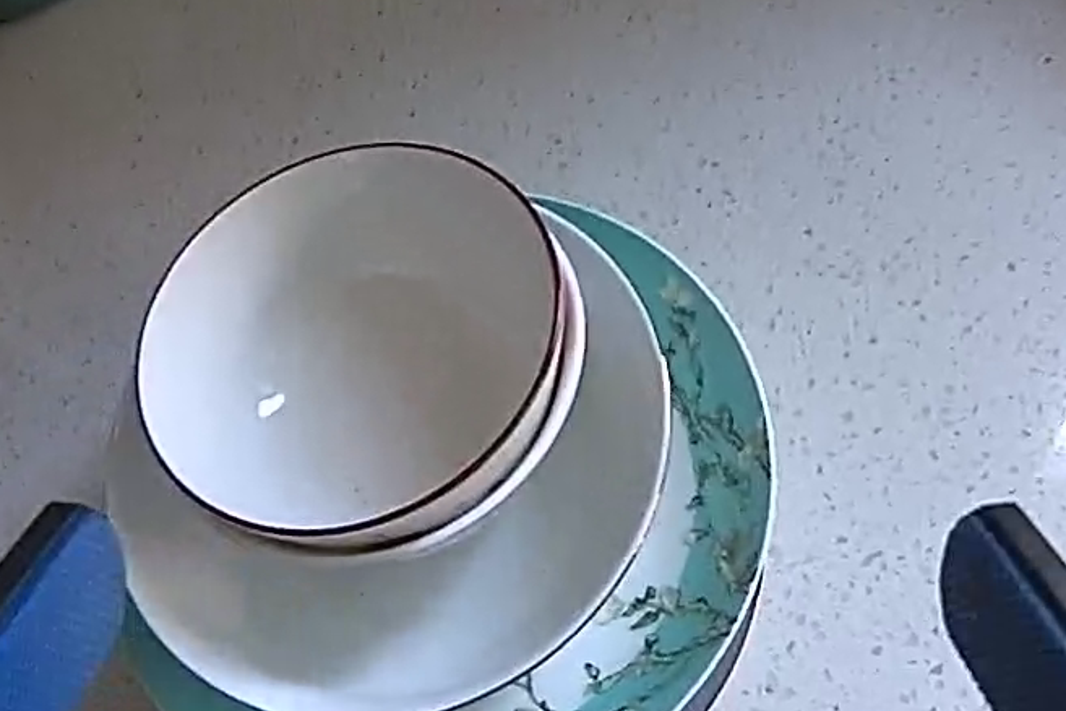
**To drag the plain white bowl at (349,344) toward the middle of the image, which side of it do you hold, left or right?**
Right

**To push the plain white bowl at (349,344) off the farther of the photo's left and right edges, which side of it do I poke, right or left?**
Left

